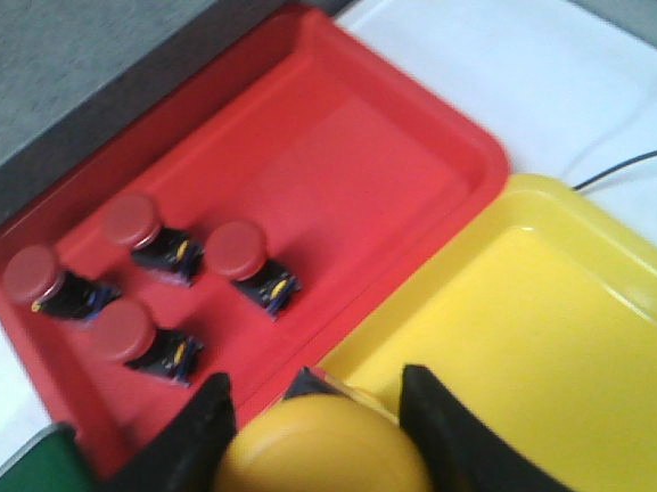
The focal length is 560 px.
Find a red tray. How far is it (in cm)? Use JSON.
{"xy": [358, 171], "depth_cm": 41.5}
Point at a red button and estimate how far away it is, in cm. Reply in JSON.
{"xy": [237, 255], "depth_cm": 32.0}
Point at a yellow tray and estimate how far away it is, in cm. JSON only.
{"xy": [542, 313], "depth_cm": 34.5}
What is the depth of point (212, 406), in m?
0.095
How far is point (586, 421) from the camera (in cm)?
31.5
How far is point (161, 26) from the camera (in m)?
0.394
